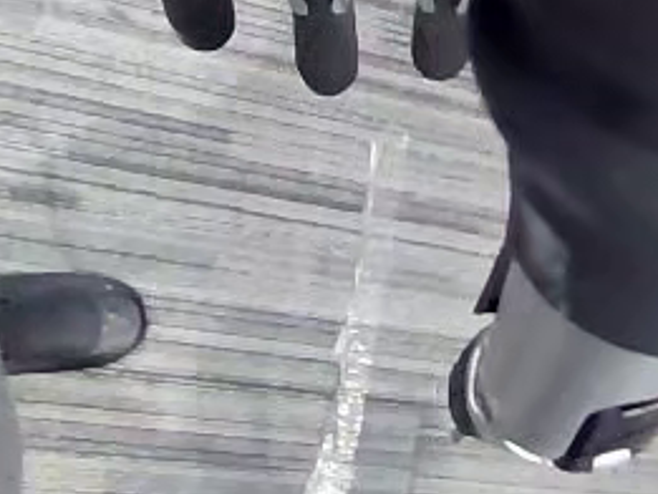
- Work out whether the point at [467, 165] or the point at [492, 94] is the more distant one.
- the point at [467, 165]
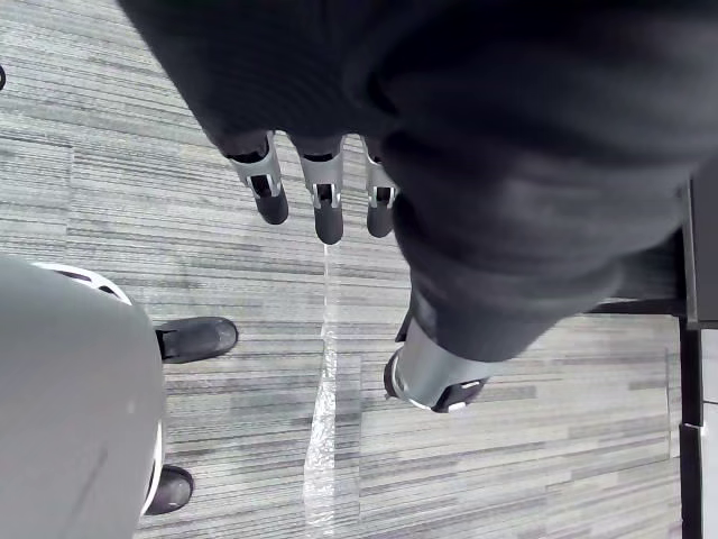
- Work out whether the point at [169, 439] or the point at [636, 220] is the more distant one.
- the point at [169, 439]
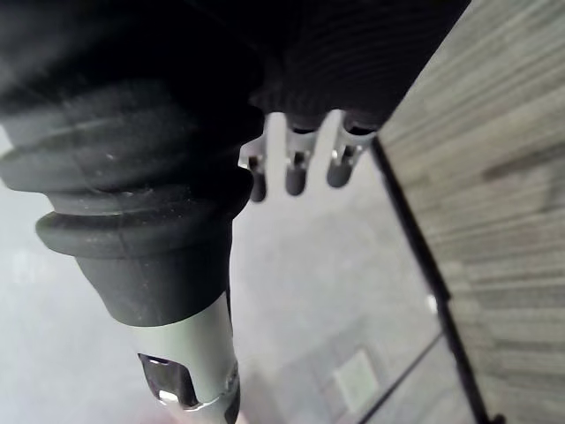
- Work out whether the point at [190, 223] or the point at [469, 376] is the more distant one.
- the point at [469, 376]
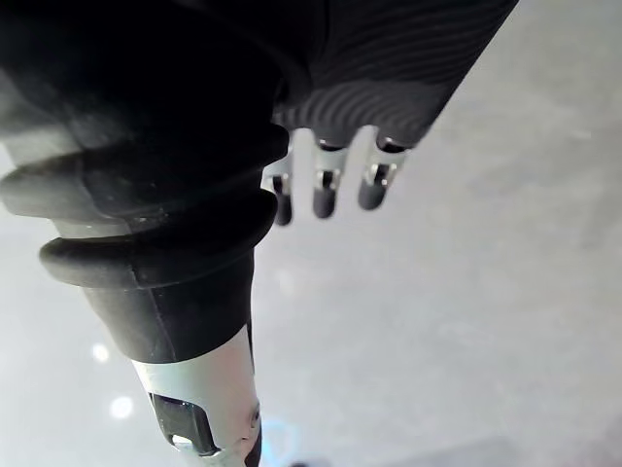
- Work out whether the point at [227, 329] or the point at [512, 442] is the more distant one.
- the point at [512, 442]
